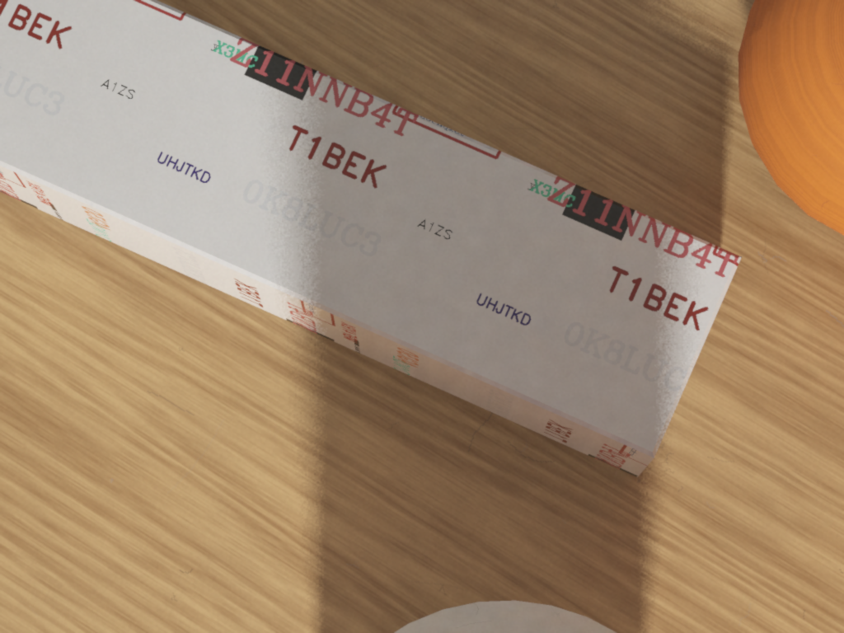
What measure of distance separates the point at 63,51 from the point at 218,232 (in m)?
0.049

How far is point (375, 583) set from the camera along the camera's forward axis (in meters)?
0.465

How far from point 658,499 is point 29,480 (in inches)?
5.17

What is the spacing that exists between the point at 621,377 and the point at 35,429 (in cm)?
12.5

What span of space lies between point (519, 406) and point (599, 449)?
20 mm

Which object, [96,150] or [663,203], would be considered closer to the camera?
[96,150]

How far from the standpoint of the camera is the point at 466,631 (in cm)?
33.2

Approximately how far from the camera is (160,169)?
445mm

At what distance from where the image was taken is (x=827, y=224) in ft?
1.485

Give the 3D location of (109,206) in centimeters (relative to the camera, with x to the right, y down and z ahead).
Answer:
(-6.2, -2.2, 44.4)

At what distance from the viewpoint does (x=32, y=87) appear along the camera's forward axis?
448 mm

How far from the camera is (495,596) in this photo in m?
0.464

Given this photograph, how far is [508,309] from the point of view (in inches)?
17.34

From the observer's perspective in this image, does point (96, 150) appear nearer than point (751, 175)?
Yes

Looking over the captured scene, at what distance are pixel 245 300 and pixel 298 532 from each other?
0.164 ft

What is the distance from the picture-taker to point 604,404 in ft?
1.434

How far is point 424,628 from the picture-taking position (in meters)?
0.337

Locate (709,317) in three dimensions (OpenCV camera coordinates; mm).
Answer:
(56, 0, 440)

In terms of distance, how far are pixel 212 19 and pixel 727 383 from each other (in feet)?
0.445

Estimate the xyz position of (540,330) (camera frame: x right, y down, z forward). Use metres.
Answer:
(0.023, 0.003, 0.440)
